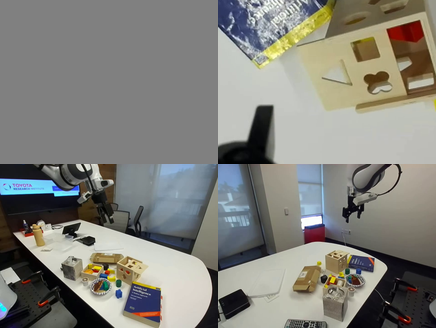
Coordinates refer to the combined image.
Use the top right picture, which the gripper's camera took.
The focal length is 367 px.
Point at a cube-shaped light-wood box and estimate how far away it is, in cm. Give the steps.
Location: (386, 60)
Opposite edges: (305, 68), (435, 34)
Apparent span = sqrt((435 - 305)^2 + (68 - 34)^2) = 134 px
Physical span ≈ 19.2 cm
Distance from the camera = focal length * physical span / apparent span = 367 * 19.2 / 134 = 52.6 cm
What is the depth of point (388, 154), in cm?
81.8
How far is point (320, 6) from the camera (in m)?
0.592
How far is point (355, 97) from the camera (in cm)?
57.4
